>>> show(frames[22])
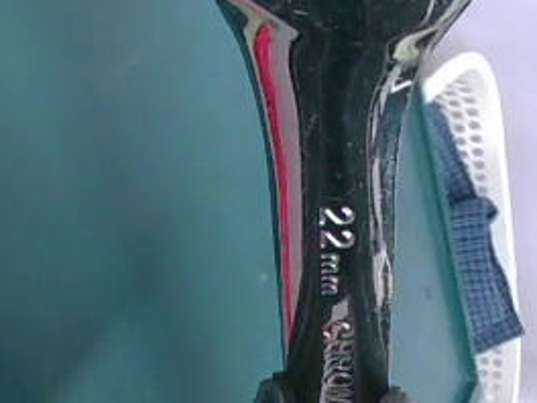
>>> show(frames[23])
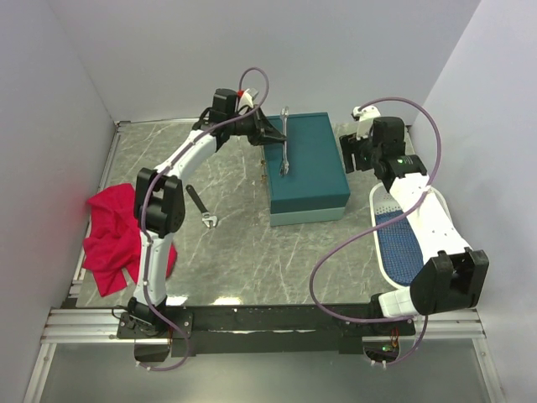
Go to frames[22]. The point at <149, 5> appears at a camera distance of 6.9in.
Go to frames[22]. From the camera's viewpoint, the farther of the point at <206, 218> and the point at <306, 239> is the point at <206, 218>.
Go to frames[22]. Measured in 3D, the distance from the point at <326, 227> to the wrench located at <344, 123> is 0.6in.
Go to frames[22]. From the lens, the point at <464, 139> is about 25.7in away.
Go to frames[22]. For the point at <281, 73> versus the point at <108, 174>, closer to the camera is the point at <281, 73>.
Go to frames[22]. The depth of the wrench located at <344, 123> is 4.6in.
